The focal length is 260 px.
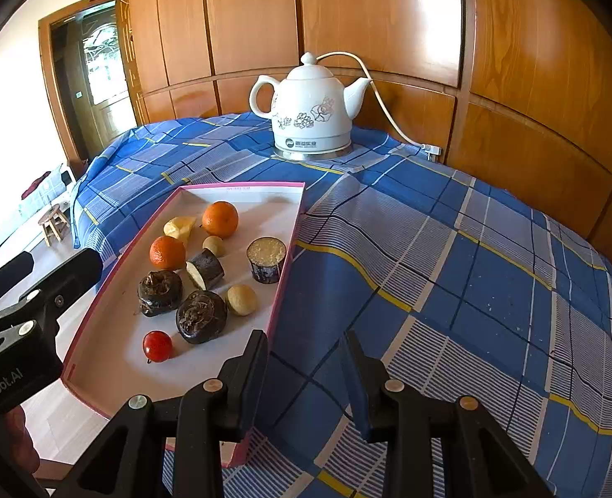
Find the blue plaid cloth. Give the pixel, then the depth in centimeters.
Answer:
(475, 294), 22.1 centimeters

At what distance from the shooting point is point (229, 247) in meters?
0.27

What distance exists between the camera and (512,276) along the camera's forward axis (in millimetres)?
235

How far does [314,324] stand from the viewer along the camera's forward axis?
190 mm

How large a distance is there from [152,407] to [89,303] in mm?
277

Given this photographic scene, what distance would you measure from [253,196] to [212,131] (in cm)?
47.5

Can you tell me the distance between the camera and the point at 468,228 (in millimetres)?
296

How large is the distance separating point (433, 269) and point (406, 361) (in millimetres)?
112

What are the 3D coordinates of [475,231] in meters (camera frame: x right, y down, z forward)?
(0.230, -0.029, 0.293)

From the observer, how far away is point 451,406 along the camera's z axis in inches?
2.33

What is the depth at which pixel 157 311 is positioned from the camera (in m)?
0.20

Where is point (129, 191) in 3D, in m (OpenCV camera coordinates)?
(-0.360, -0.126, 0.427)

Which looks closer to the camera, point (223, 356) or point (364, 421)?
point (364, 421)

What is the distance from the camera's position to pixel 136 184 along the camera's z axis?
1.468 ft

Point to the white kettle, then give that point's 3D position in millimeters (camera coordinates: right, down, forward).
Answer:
(313, 109), at (12, -228, 374)

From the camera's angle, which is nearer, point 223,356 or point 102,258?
point 223,356

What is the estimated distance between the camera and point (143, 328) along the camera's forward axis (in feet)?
0.65

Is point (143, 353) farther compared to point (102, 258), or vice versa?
point (102, 258)

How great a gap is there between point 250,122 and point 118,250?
54.6cm
